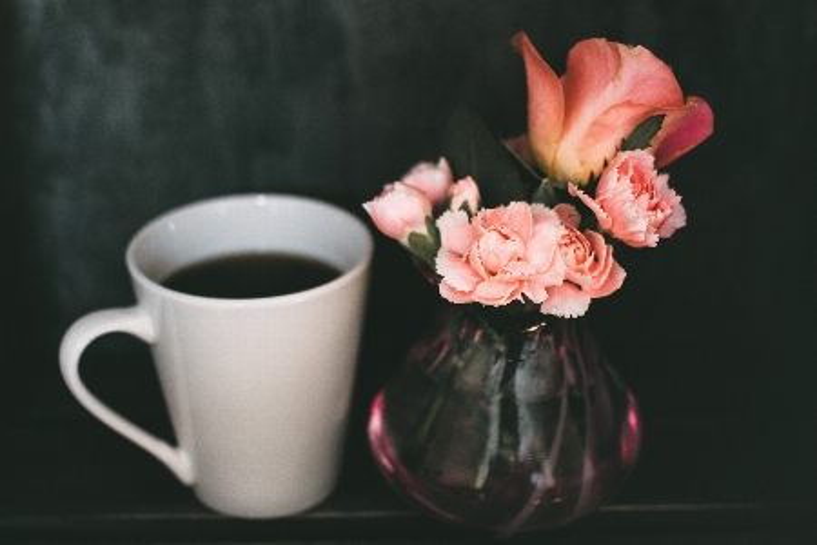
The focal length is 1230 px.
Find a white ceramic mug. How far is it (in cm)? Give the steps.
Position in the image: (242, 351)
Opposite edges: (242, 198), (246, 515)
Span in pixels = sqrt((246 - 242)^2 + (515 - 198)^2) = 317 px
Actual span: about 11.8 cm
Depth = focal length * actual span / span in pixels = 1230 * 11.8 / 317 = 45.8 cm
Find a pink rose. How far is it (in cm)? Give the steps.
Position in the image: (605, 108)
Opposite edges: (529, 106), (710, 109)
Span in pixels = sqrt((710 - 529)^2 + (109 - 106)^2) = 181 px
Actual span: about 6.2 cm
Depth = focal length * actual span / span in pixels = 1230 * 6.2 / 181 = 42.1 cm
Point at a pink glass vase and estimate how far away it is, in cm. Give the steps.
Position in the image: (503, 422)
Opposite edges: (369, 418), (638, 429)
Span in pixels = sqrt((638 - 369)^2 + (429 - 418)^2) = 269 px
Actual span: about 9.9 cm
Depth = focal length * actual span / span in pixels = 1230 * 9.9 / 269 = 45.3 cm
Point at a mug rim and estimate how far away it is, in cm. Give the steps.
Position in the image: (249, 302)
Opposite edges: (126, 258), (373, 247)
Span in pixels = sqrt((373 - 126)^2 + (258 - 247)^2) = 247 px
Actual span: about 9.0 cm
Depth = focal length * actual span / span in pixels = 1230 * 9.0 / 247 = 44.8 cm
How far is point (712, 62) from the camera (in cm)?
49.1
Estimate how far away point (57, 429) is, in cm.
52.3
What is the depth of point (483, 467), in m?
0.449
